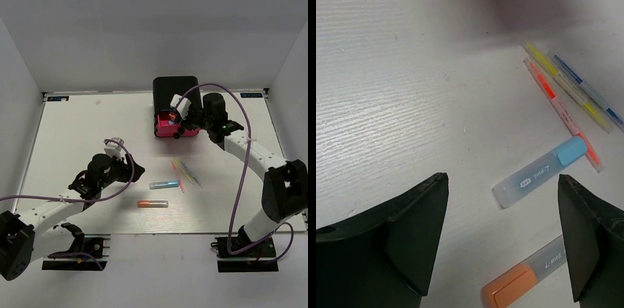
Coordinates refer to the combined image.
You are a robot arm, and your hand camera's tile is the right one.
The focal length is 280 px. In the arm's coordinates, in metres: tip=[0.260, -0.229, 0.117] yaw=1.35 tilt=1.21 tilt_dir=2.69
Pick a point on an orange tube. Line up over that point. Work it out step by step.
Orange tube: pixel (521, 286)
Spot straight below the gripper: (442, 195)
Offset right in the picture ≈ 0.069 m
Offset up in the picture ≈ -0.075 m
Picture right, in the arm's axes = (cos(yaw), sin(yaw)) = (cos(1.35), sin(1.35)) = (0.219, 0.976)
Picture up, in the arm's axes = (-sin(yaw), cos(yaw)) = (-0.976, 0.219)
Move = offset right * picture right + offset up * picture up = 0.069 * (0.219, 0.976) + (-0.075) * (-0.976, 0.219) = (0.088, 0.051) m
Goal = tip + move = (0.260, -0.229) + (0.088, 0.051) = (0.348, -0.178) m
Distance to move = sqrt(0.088^2 + 0.051^2) = 0.102 m
Lined up before moving (within 0.02 m)? 0.102 >= 0.02, so no
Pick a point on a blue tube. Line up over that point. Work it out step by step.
Blue tube: pixel (540, 173)
Spot straight below the gripper: (442, 195)
Offset right in the picture ≈ 0.091 m
Offset up in the picture ≈ 0.025 m
Picture right, in the arm's axes = (cos(yaw), sin(yaw)) = (cos(1.35), sin(1.35)) = (0.219, 0.976)
Picture up, in the arm's axes = (-sin(yaw), cos(yaw)) = (-0.976, 0.219)
Move = offset right * picture right + offset up * picture up = 0.091 * (0.219, 0.976) + 0.025 * (-0.976, 0.219) = (-0.004, 0.094) m
Goal = tip + move = (0.260, -0.229) + (-0.004, 0.094) = (0.256, -0.135) m
Distance to move = sqrt((-0.004)^2 + 0.094^2) = 0.094 m
Lined up before moving (within 0.02 m)? 0.094 >= 0.02, so no
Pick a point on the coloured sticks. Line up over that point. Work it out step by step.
Coloured sticks: pixel (581, 98)
Spot straight below the gripper: (442, 195)
Offset right in the picture ≈ 0.153 m
Offset up in the picture ≈ 0.119 m
Picture right, in the arm's axes = (cos(yaw), sin(yaw)) = (cos(1.35), sin(1.35)) = (0.219, 0.976)
Picture up, in the arm's axes = (-sin(yaw), cos(yaw)) = (-0.976, 0.219)
Move = offset right * picture right + offset up * picture up = 0.153 * (0.219, 0.976) + 0.119 * (-0.976, 0.219) = (-0.083, 0.175) m
Goal = tip + move = (0.260, -0.229) + (-0.083, 0.175) = (0.177, -0.054) m
Distance to move = sqrt((-0.083)^2 + 0.175^2) = 0.194 m
Lined up before moving (within 0.02 m)? 0.194 >= 0.02, so no
